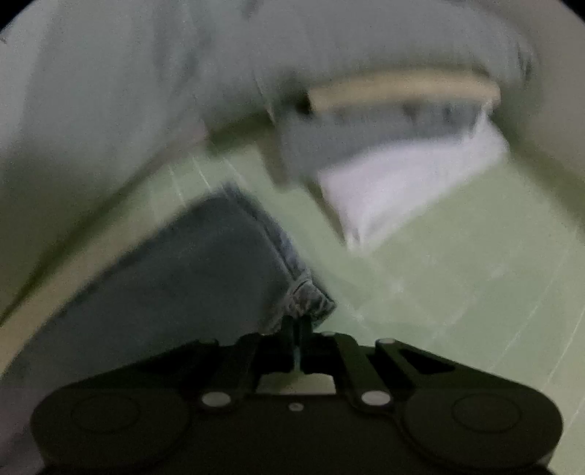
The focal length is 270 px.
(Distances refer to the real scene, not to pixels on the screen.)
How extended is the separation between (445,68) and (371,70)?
68 millimetres

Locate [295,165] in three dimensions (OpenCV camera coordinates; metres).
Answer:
(-0.003, -0.073, 0.228)

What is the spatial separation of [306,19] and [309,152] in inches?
4.64

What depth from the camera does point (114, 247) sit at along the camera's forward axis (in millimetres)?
280

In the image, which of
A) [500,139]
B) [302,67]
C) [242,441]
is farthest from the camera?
[500,139]

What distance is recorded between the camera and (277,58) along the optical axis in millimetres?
160

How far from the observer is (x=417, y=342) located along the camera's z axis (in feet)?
0.521

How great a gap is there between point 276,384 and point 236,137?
1.155 ft

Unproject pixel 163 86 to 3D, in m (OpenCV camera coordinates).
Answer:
(-0.173, -0.209, 0.271)

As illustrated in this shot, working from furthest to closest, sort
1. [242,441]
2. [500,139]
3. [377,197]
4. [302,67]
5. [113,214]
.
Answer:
[113,214]
[500,139]
[377,197]
[302,67]
[242,441]

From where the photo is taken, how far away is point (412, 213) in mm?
225

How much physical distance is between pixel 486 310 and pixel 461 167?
144mm

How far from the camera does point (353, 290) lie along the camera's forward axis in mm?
192

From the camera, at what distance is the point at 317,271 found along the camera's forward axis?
0.208 metres

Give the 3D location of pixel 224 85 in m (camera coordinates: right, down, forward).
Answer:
(-0.055, -0.122, 0.169)

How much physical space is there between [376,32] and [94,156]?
34.2 cm

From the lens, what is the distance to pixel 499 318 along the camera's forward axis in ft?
0.499

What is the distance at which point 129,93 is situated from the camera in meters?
0.242

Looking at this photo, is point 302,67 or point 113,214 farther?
point 113,214

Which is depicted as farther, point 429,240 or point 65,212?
point 65,212

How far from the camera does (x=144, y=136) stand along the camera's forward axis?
0.303 meters

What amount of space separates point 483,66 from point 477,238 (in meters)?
0.154

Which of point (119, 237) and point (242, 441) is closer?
point (242, 441)
